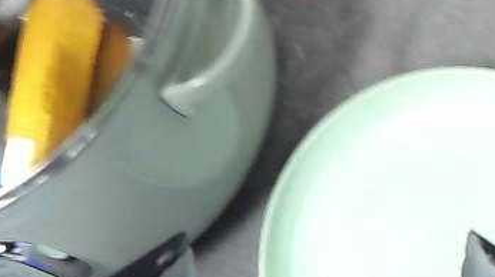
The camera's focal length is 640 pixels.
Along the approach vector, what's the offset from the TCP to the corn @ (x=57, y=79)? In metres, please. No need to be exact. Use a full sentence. Along where the gripper points, the separation between its tips and the corn @ (x=57, y=79) is 0.25 metres.
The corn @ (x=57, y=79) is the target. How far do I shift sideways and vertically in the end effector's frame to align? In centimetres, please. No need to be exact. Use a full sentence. The alignment correction needed for the corn @ (x=57, y=79) in the gripper frame is 16 centimetres left and 4 centimetres down.
